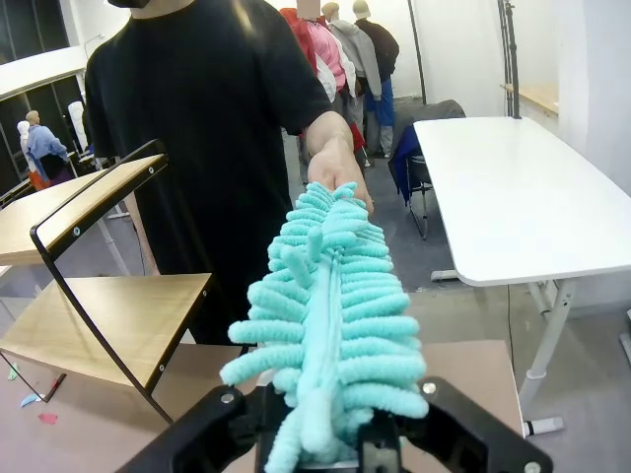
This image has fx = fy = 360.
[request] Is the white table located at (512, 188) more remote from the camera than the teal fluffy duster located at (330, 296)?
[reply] Yes.
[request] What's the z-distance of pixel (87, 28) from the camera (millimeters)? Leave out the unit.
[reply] 4395
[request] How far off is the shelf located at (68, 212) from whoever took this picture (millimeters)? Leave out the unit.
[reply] 269
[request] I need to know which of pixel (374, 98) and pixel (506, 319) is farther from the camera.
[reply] pixel (374, 98)
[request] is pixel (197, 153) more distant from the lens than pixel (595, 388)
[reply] No.
